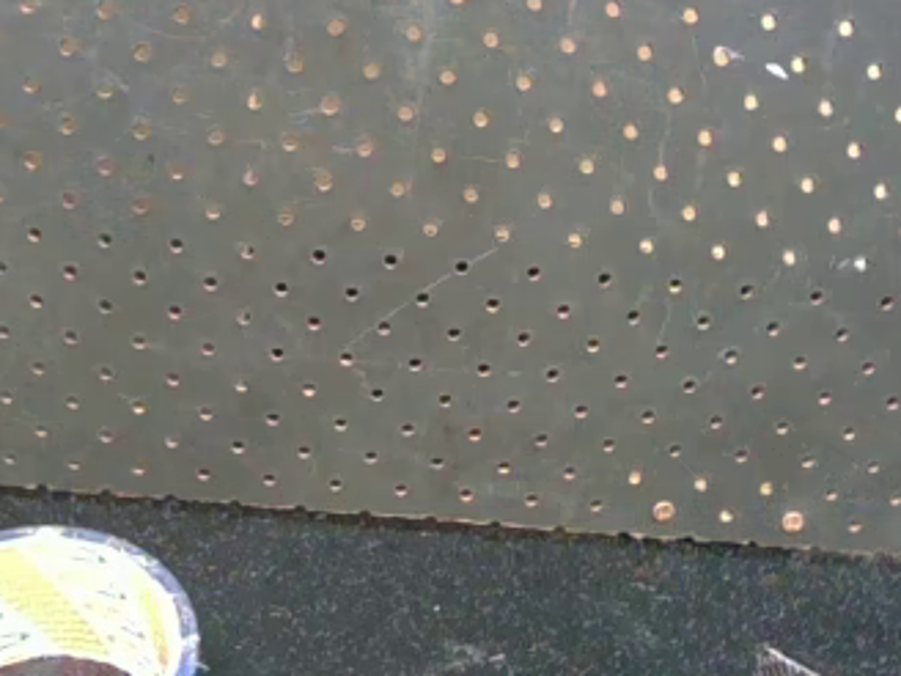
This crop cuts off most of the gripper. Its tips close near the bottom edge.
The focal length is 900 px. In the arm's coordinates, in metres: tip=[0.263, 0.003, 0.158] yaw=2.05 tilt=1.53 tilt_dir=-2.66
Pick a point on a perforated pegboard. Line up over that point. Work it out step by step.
Perforated pegboard: pixel (591, 207)
Where the gripper would land: below the image
Offset right in the image ≈ 0.090 m
Offset up in the image ≈ 0.232 m
Image right, in the arm's axes = (cos(yaw), sin(yaw)) = (cos(2.05), sin(2.05)) = (-0.461, 0.887)
Image up, in the arm's axes = (-sin(yaw), cos(yaw)) = (-0.887, -0.461)
Move = offset right × image right + offset up × image up = 0.090 × (-0.461, 0.887) + 0.232 × (-0.887, -0.461) = (-0.247, -0.027) m
Target = tip + move = (0.263, 0.003) + (-0.247, -0.027) = (0.016, -0.024) m
Length of the move = √((-0.247)² + (-0.027)²) = 0.248 m
Already lined up (within 0.02 m)? 0.248 ≥ 0.02, so no
